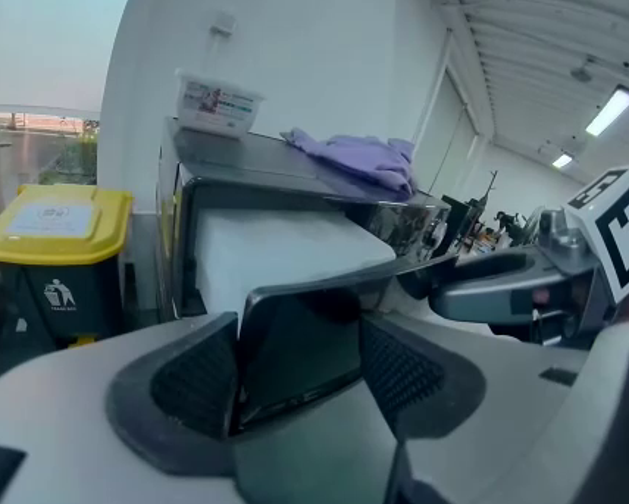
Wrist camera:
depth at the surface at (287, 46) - 0.721 m
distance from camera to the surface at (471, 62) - 1.827 m
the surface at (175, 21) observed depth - 0.416 m
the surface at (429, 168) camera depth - 2.996 m
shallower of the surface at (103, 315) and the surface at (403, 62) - The surface at (103, 315)
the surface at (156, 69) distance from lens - 0.490 m
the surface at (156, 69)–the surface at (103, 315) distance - 0.825 m
